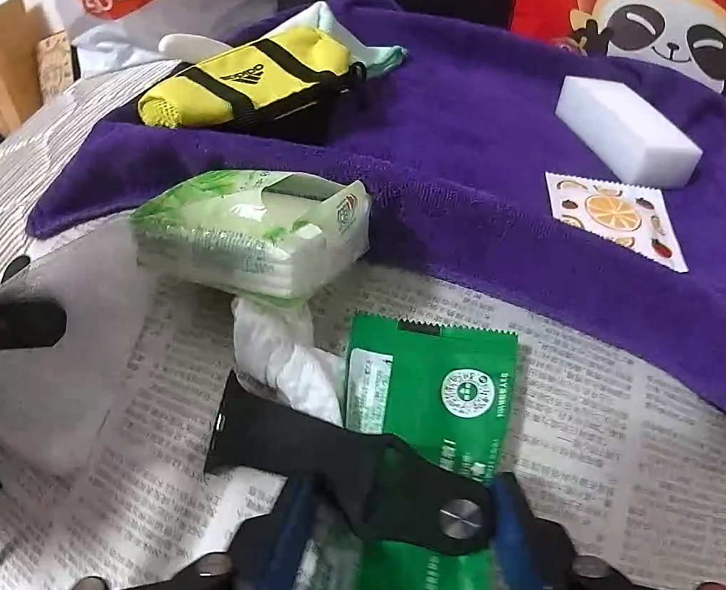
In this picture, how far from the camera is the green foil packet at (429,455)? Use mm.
117 millimeters.
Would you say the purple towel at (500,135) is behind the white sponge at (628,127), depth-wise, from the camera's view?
Yes.
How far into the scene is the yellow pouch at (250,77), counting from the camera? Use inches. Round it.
8 inches.
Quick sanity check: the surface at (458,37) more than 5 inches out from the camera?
Yes.
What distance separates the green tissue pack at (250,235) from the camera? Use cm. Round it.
12 centimeters.
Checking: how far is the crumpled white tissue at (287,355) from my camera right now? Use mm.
127 millimeters.
